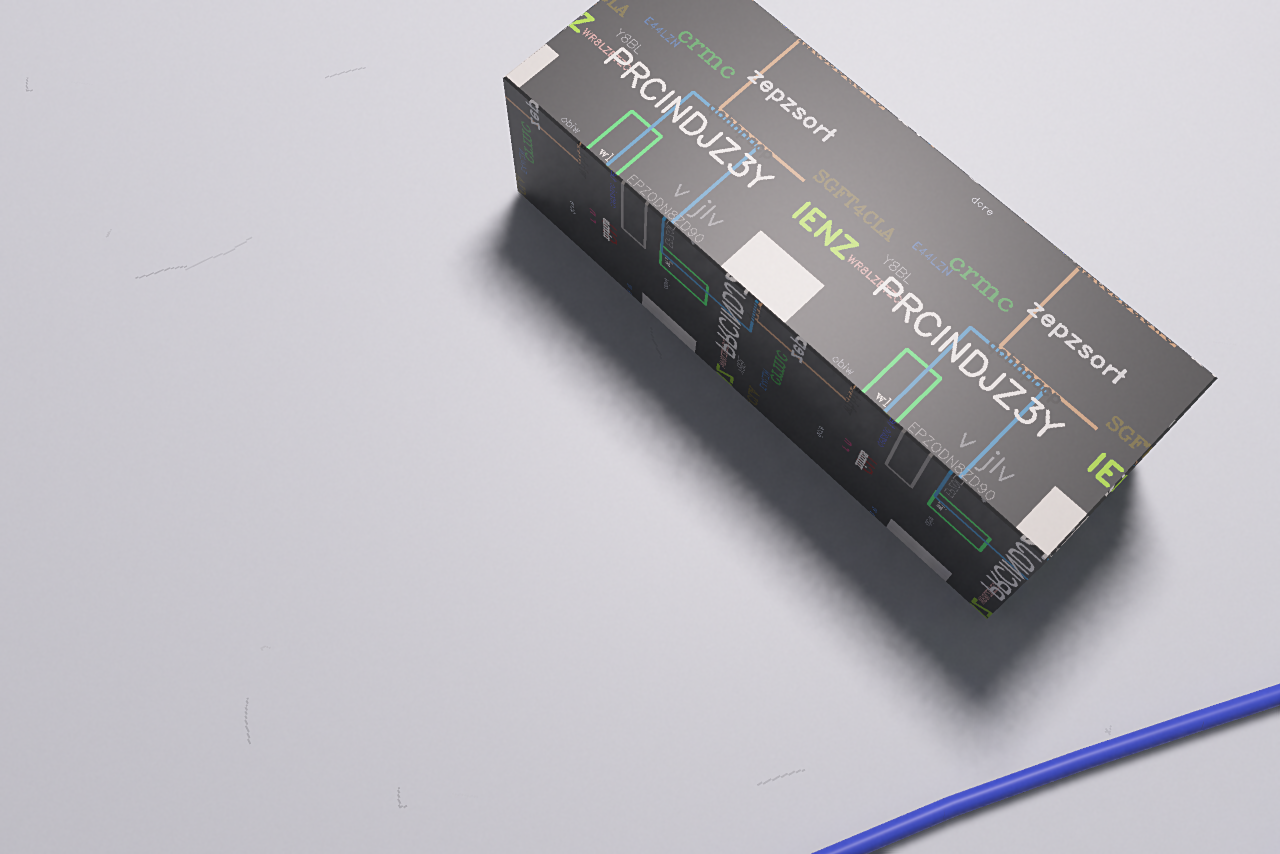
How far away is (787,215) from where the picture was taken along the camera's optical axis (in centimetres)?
39.4

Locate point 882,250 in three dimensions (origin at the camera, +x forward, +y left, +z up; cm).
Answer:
(39.0, -6.7, 4.9)

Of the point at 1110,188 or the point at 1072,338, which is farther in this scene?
the point at 1110,188

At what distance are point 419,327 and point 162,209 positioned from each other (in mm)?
97

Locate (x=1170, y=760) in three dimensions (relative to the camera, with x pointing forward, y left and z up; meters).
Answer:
(0.405, -0.153, -0.096)

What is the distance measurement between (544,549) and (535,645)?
0.029 metres

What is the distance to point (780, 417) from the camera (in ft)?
1.415

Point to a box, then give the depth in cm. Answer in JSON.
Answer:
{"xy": [846, 280], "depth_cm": 38.6}

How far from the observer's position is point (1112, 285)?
46.0 cm

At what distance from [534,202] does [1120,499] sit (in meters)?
0.209

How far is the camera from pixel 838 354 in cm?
37.8

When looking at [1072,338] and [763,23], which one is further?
[763,23]

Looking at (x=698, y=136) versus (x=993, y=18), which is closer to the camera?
(x=698, y=136)

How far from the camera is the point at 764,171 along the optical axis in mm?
399

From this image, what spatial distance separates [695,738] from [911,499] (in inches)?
3.64

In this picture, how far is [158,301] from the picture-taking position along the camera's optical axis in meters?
0.454

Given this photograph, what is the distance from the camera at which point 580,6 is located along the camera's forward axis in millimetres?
497

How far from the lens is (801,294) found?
385 millimetres
